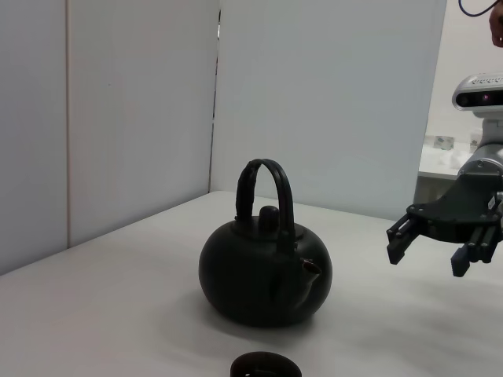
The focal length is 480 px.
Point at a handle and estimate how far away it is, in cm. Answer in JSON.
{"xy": [245, 196], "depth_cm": 48.1}
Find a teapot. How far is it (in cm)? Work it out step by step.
Pixel: (266, 266)
Endpoints: (201, 282), (303, 226)
Span in pixels = sqrt((303 - 201)**2 + (282 - 226)**2) = 116 px
True span ~ 11.2 cm
Depth = focal length * true span / span in pixels = 480 * 11.2 / 116 = 46.3 cm
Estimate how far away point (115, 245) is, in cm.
65.4
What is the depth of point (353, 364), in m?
0.410
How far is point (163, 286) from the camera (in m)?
0.537
